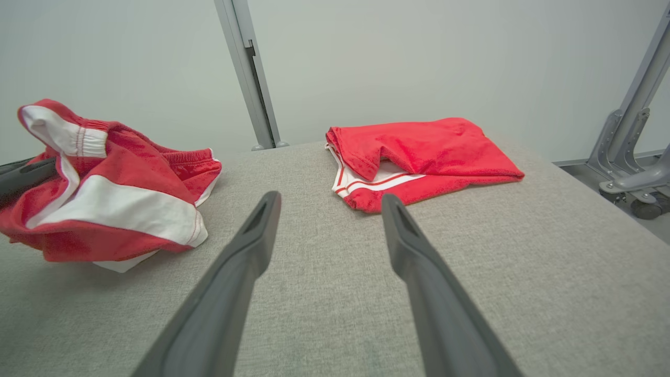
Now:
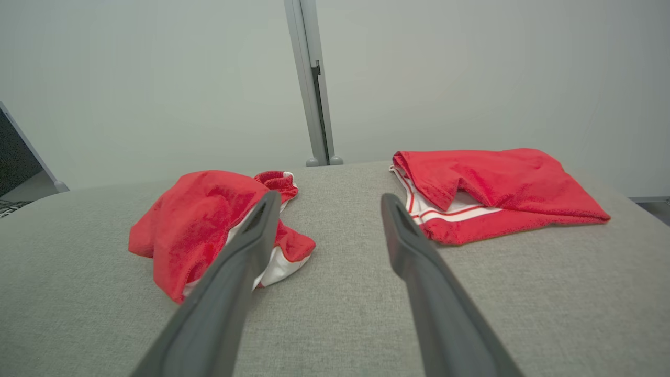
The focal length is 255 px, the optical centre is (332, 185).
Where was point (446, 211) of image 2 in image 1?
[371, 181]
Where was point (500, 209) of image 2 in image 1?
[423, 175]
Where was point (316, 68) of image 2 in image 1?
[250, 48]
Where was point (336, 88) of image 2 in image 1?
[274, 69]
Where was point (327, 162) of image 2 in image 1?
[274, 148]
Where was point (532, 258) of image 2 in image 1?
[451, 218]
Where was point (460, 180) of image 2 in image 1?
[382, 148]
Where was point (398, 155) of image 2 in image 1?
[330, 131]
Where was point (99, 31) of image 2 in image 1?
[0, 18]
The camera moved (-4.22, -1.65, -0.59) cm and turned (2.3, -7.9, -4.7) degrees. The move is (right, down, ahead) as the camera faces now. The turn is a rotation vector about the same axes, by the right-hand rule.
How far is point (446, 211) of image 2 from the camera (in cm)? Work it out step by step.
In image 1: (371, 181)
Lens distortion: small
Corrected for the turn = (371, 181) rotated by (-2.3, 7.9, 4.7) degrees = (408, 196)
Parallax in x = 408 − 446 = -38 px
Pixels from centre = 408 − 332 = 76 px
Depth = (focal length × move right − pixels from centre × move ahead) ÷ parallax = (255 × (-4.22) − 76 × (-0.59)) ÷ (-38) = (-1076.1 − (-44.84)) ÷ (-38) = -1031.26 ÷ (-38) = 27.1 cm
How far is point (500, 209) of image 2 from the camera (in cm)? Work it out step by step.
In image 1: (423, 175)
Lens distortion: small
Corrected for the turn = (423, 175) rotated by (-2.3, 7.9, 4.7) degrees = (465, 194)
Parallax in x = 465 − 500 = -35 px
Pixels from centre = 465 − 332 = 133 px
Depth = (focal length × move right − pixels from centre × move ahead) ÷ parallax = (255 × (-4.22) − 133 × (-0.59)) ÷ (-35) = (-1076.1 − (-78.47)) ÷ (-35) = -997.63 ÷ (-35) = 28.5 cm
